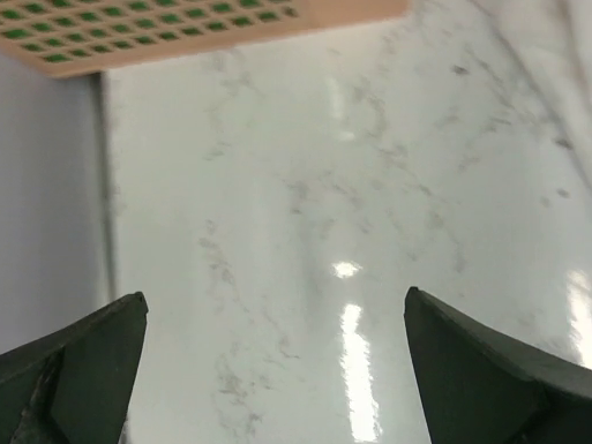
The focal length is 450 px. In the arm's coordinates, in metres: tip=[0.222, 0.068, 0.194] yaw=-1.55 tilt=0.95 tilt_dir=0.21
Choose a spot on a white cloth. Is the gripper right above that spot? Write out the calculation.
White cloth: pixel (567, 17)
Spot straight below the gripper: (343, 279)
Offset right in the picture ≈ 0.155 m
Offset up in the picture ≈ 0.178 m
Picture right, in the arm's axes = (cos(yaw), sin(yaw)) = (cos(-1.55), sin(-1.55)) = (0.021, -1.000)
Picture up, in the arm's axes = (-sin(yaw), cos(yaw)) = (1.000, 0.021)
Move = offset right × picture right + offset up × picture up = 0.155 × (0.021, -1.000) + 0.178 × (1.000, 0.021) = (0.181, -0.151) m
Goal = tip + move = (0.222, 0.068) + (0.181, -0.151) = (0.403, -0.083) m
Distance to move = √(0.181² + (-0.151)²) = 0.236 m
Lined up (within 0.02 m)? 0.236 ≥ 0.02, so no
